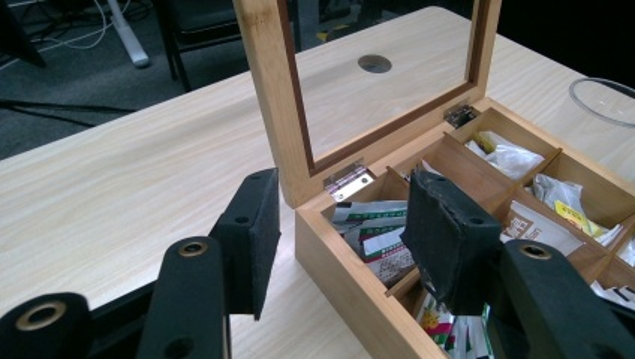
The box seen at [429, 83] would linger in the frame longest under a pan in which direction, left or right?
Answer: right
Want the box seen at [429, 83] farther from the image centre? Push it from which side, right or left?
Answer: left
